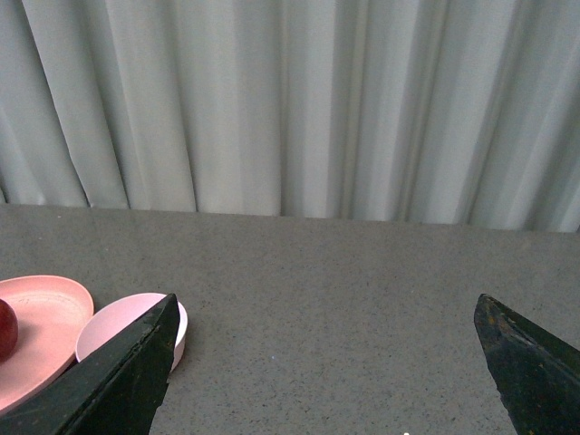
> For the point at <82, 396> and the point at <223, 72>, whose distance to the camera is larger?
point at <223, 72>
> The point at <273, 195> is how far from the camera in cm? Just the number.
73.1
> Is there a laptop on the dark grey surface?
No, there isn't one.
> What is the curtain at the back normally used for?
It is normally used to cover a window or screen off part of a room.
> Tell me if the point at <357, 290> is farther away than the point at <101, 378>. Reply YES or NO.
YES
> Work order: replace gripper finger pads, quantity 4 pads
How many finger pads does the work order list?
The work order lists 4 pads.
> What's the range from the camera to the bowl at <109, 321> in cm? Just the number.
43.7
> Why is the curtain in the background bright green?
It isn't green; it's grey.
